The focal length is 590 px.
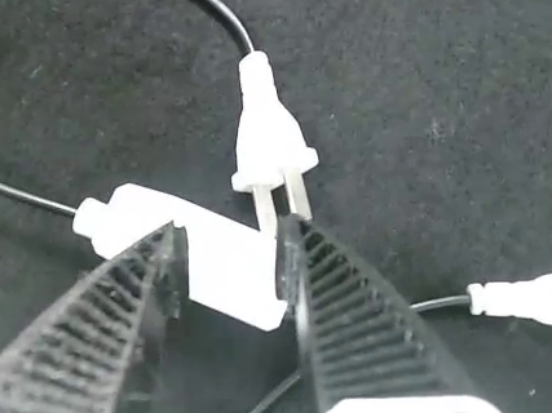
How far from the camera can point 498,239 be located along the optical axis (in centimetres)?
16.8

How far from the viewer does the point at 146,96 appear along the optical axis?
0.171 meters

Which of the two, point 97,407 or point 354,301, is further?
point 354,301

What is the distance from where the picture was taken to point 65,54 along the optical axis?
0.172 m

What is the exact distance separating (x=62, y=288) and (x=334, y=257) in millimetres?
87

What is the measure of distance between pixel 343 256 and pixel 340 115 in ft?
0.219

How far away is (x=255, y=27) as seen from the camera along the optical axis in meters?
0.175

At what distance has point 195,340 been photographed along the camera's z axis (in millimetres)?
163

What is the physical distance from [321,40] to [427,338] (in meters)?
0.106

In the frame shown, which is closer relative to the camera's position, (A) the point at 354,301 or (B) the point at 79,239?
(A) the point at 354,301

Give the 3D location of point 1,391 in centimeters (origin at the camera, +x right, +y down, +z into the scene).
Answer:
(-3.9, 2.6, 8.3)

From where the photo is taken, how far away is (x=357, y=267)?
11.3 cm

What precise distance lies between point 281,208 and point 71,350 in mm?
84

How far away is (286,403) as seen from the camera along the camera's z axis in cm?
16.2

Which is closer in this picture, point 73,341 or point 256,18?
point 73,341

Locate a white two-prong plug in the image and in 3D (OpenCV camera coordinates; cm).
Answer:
[270,138], at (-0.1, -1.9, 16.0)

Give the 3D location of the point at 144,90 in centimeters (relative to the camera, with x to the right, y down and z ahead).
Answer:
(-3.9, -3.5, 17.1)

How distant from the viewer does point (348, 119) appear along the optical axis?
0.172 metres
